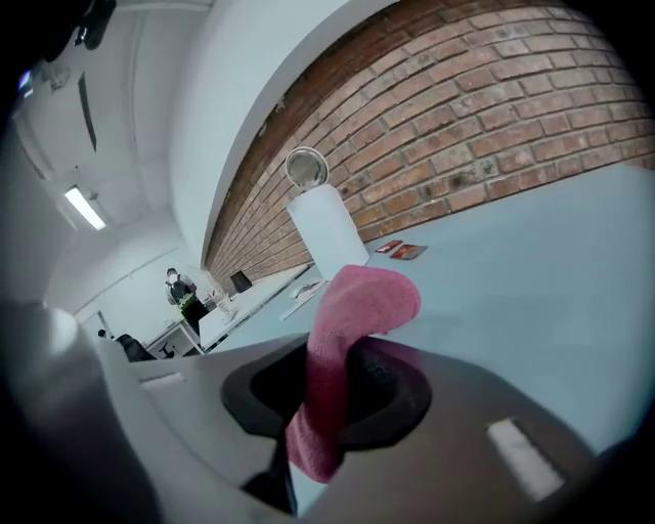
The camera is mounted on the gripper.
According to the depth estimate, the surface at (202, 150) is 0.71 meters from the camera.
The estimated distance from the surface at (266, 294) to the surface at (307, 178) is 0.51 meters.
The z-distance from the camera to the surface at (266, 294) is 0.65 meters.
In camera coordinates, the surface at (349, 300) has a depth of 0.09 meters.
